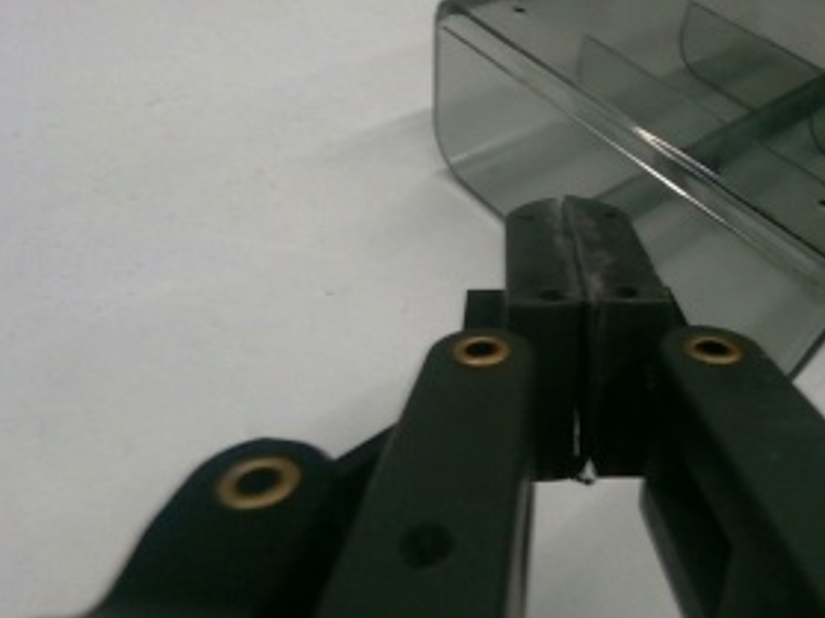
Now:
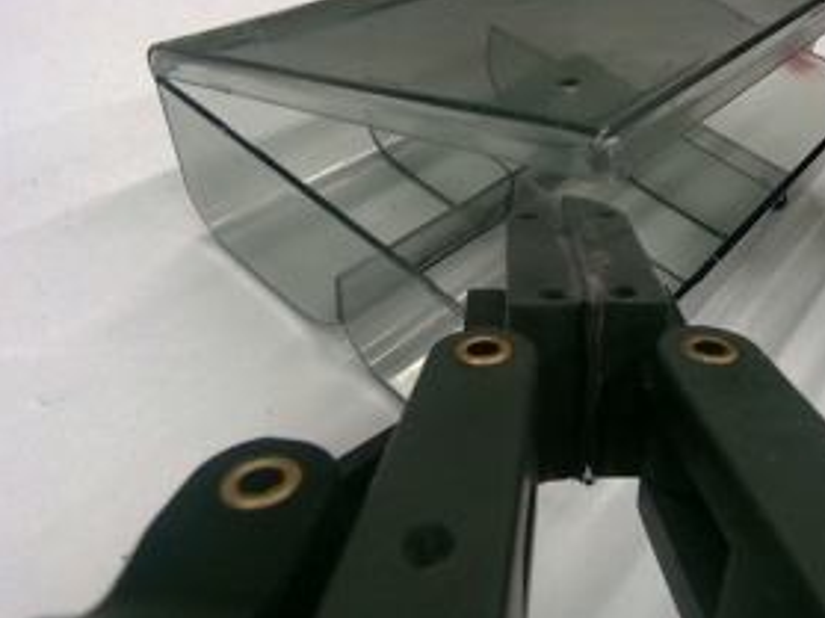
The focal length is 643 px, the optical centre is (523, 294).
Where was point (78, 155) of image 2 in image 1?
[331, 99]
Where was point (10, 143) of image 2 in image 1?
[278, 86]
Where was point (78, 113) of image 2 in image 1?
[327, 65]
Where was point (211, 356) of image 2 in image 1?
[457, 270]
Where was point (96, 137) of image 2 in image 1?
[343, 85]
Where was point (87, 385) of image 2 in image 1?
[360, 283]
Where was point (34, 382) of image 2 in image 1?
[319, 277]
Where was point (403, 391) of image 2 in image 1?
hidden
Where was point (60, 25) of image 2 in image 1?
out of view
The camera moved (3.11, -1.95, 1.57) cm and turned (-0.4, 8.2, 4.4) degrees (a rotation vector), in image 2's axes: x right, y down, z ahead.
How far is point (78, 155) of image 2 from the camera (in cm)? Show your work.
Same point in image 1: (331, 99)
Lens distortion: small
Corrected for the turn = (331, 99) rotated by (0.4, -8.2, -4.4) degrees = (209, 103)
Disparity in x = 209 - 78 = 131 px
Pixels from centre = 209 - 523 = -314 px
Depth = (focal length * move right - pixels from centre * move ahead) / disparity = (643 * 3.11 - (-314) * 1.57) / 131 = (1999.73 - (-492.98)) / 131 = 2492.71 / 131 = 19.0 cm
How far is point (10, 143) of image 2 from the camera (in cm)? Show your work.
Same point in image 1: (278, 86)
Lens distortion: small
Corrected for the turn = (278, 86) rotated by (0.4, -8.2, -4.4) degrees = (148, 91)
Disparity in x = 148 - 10 = 138 px
Pixels from centre = 148 - 523 = -375 px
Depth = (focal length * move right - pixels from centre * move ahead) / disparity = (643 * 3.11 - (-375) * 1.57) / 138 = (1999.73 - (-588.75)) / 138 = 2588.48 / 138 = 18.8 cm
